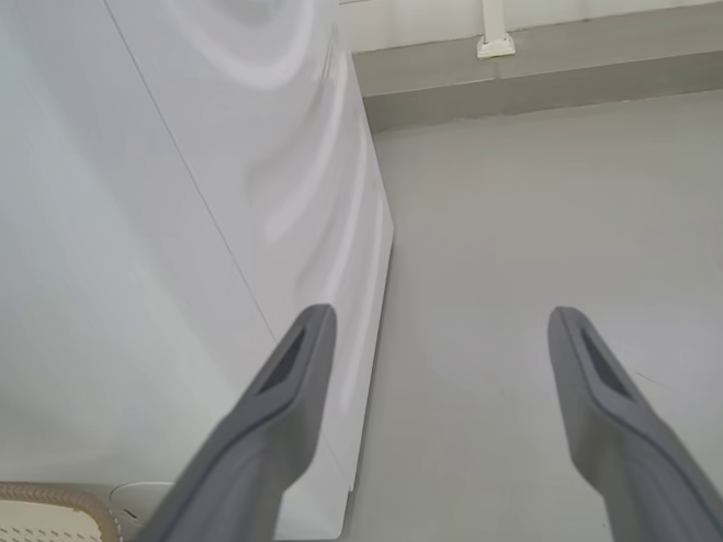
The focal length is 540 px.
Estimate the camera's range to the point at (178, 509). about 2.7 inches
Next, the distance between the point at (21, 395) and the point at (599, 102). about 38.6 inches
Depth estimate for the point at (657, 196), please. about 28.6 inches
